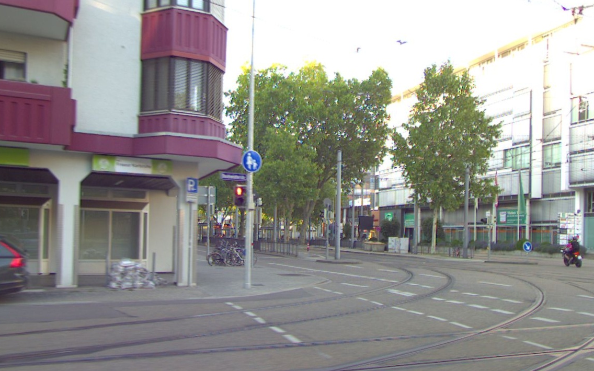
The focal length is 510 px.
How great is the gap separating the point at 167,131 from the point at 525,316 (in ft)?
29.4

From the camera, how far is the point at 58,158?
1278cm

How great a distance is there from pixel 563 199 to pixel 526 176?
4940 millimetres

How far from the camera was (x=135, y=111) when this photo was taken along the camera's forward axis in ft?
45.2

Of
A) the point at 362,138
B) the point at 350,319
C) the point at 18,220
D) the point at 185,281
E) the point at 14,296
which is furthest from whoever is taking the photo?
the point at 362,138

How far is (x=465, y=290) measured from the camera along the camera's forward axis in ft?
47.3

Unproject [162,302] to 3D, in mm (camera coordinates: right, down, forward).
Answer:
(-2767, 2301, 10188)

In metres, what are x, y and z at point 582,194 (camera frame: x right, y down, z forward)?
(31.60, 1.10, 61.31)

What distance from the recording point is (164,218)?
1799 cm

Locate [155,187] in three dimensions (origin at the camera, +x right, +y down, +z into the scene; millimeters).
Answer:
(-5047, 62, 17908)

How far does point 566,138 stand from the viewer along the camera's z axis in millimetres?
60897

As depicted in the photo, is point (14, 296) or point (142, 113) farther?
point (142, 113)

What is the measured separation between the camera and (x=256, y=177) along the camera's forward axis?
129 ft

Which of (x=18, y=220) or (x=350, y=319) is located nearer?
(x=350, y=319)

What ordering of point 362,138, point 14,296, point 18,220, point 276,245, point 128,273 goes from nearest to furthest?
point 14,296 → point 128,273 → point 18,220 → point 276,245 → point 362,138

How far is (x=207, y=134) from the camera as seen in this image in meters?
13.5

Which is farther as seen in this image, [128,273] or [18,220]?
[18,220]

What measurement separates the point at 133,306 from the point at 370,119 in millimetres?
51474

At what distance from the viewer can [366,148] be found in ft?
196

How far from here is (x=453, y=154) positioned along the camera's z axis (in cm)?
4431

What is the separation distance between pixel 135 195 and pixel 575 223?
1883 inches

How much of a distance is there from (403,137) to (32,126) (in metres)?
34.3

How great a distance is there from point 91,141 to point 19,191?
4730 mm
